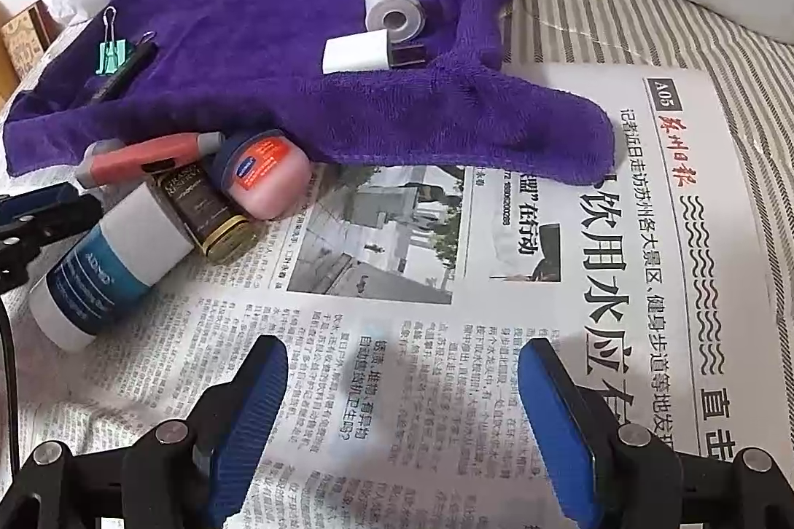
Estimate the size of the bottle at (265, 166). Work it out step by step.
Real span ≈ 3.3 cm
Edge pixels: (235, 201), (289, 140)
Apparent span = √((289 − 235)² + (201 − 140)²) = 81 px
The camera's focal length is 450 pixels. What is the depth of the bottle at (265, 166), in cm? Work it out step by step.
Distance from the camera = focal length × real span ÷ apparent span = 450 × 3.3 ÷ 81 = 18.3 cm
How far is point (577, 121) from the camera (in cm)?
14.7
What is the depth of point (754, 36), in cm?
19.9
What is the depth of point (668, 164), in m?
0.154
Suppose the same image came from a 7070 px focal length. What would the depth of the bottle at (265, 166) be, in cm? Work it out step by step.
Distance from the camera = focal length × real span ÷ apparent span = 7070 × 3.3 ÷ 81 = 288.0 cm
